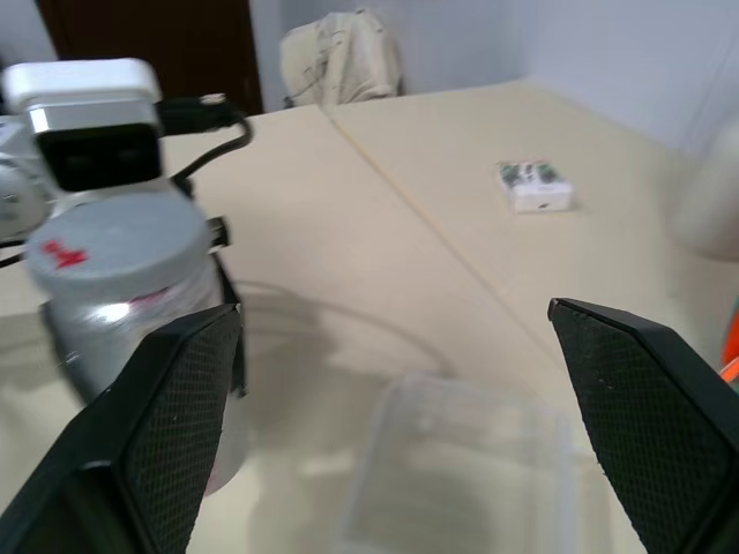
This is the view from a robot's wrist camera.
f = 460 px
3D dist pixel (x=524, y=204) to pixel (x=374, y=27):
92 centimetres
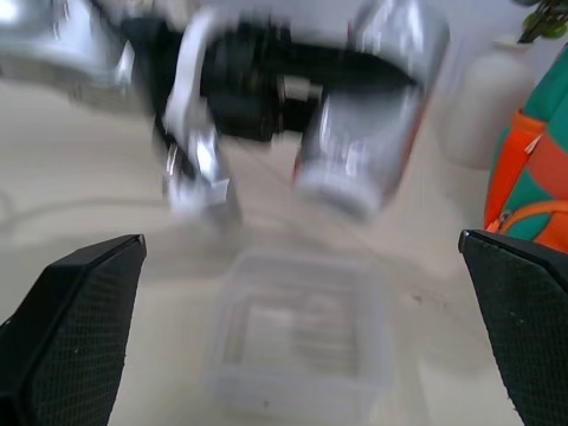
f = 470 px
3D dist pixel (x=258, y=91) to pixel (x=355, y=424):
20 centimetres
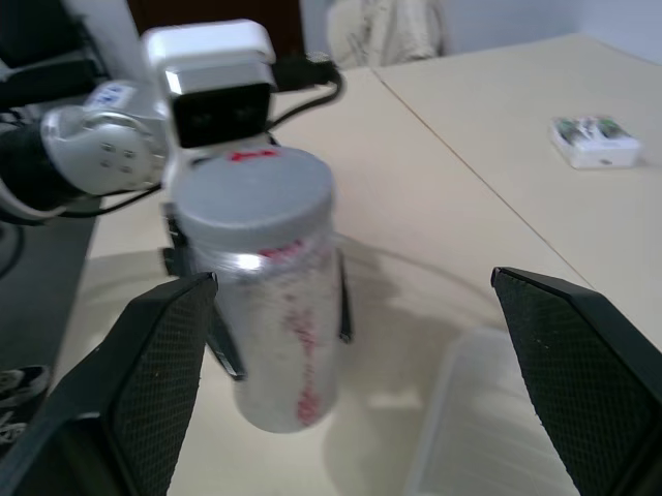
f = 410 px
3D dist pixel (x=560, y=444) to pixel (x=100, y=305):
36 centimetres
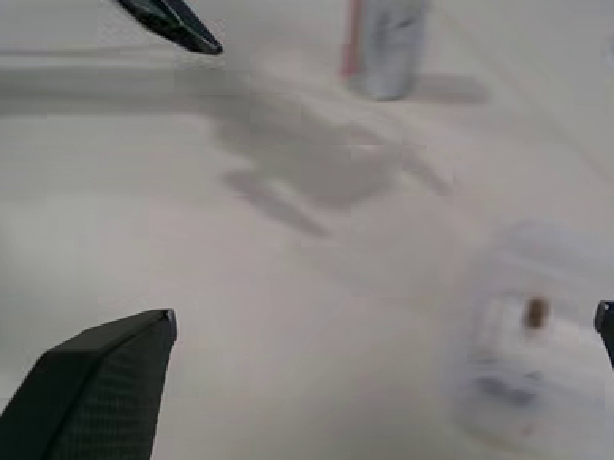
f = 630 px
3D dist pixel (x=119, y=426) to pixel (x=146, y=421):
1 centimetre
